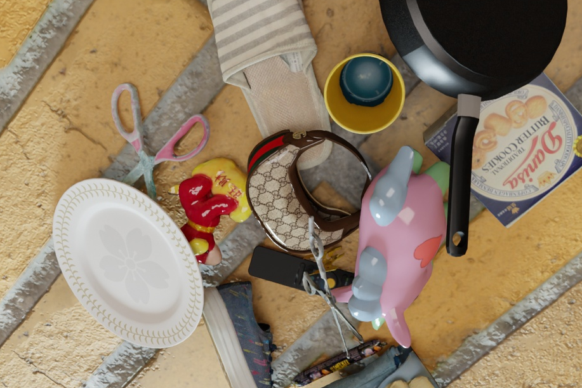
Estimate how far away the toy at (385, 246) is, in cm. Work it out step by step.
Opposite edges: (417, 151), (364, 321)
Actual span parallel to the image plane ≈ 19.9 cm
Span in the image = sqrt((417 - 364)^2 + (321 - 151)^2) = 178 px
Focal length ≈ 580 px
Distance = focal length * actual span / span in the image = 580 * 19.9 / 178 = 64.8 cm
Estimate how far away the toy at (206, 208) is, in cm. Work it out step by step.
Opposite edges: (181, 230), (246, 176)
Actual span parallel to the image plane ≈ 10.4 cm
Span in the image = sqrt((246 - 181)^2 + (230 - 176)^2) = 85 px
Distance = focal length * actual span / span in the image = 580 * 10.4 / 85 = 71.0 cm
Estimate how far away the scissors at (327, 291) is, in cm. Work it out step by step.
Opposite edges: (308, 218), (360, 344)
Actual span parallel to the image plane ≈ 15.7 cm
Span in the image = sqrt((360 - 308)^2 + (344 - 218)^2) = 136 px
Distance = focal length * actual span / span in the image = 580 * 15.7 / 136 = 67.0 cm
